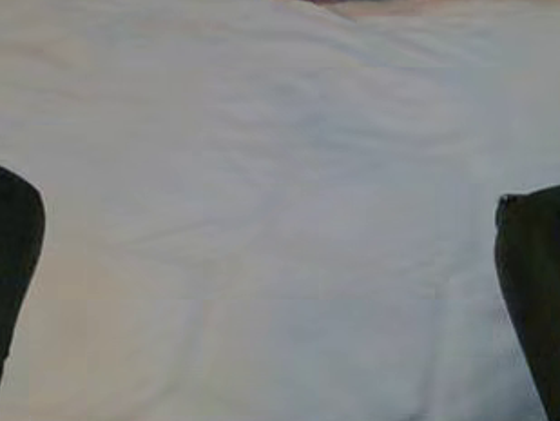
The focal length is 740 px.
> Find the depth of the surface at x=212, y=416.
35.7 centimetres
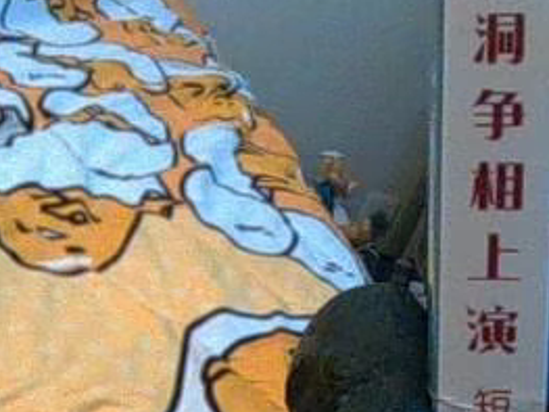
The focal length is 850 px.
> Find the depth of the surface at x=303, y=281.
71.5 centimetres
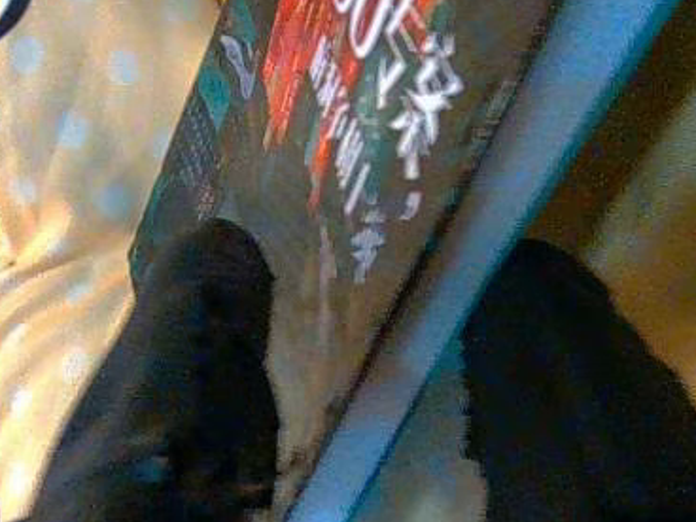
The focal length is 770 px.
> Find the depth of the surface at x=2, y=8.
21.1 centimetres
